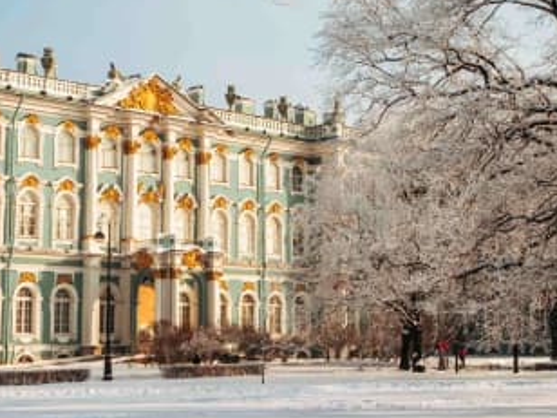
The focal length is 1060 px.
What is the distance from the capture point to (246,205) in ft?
196

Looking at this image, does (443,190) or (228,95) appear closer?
(443,190)

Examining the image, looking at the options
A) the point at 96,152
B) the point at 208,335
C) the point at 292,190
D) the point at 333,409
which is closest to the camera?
the point at 333,409

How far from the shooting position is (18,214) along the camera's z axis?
1963 inches

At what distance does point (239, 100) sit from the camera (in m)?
62.3

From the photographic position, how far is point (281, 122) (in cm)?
6202

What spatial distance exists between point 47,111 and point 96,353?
11.8 metres

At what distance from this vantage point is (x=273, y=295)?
60.6 m

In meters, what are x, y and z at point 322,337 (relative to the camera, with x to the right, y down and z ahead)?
(2.07, 5.96, 49.89)

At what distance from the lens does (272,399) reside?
23276 millimetres

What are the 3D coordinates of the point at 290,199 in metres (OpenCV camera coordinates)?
(0.69, -0.55, 62.03)

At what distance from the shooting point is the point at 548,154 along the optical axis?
1539 cm

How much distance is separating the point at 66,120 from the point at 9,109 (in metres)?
3.25

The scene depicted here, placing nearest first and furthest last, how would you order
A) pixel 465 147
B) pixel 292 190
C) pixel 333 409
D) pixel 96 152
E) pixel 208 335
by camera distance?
pixel 465 147 → pixel 333 409 → pixel 208 335 → pixel 96 152 → pixel 292 190

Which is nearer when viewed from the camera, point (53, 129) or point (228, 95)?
point (53, 129)

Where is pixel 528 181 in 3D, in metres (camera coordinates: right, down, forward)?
(3.56, -0.39, 15.02)

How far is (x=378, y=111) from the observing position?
15.0m

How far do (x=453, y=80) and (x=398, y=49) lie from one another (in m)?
0.88

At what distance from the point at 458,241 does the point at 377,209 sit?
18048 mm

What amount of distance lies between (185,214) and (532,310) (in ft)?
125

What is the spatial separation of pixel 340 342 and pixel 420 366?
1055cm

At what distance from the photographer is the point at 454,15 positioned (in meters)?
11.4

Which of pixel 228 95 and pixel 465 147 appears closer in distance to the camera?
pixel 465 147
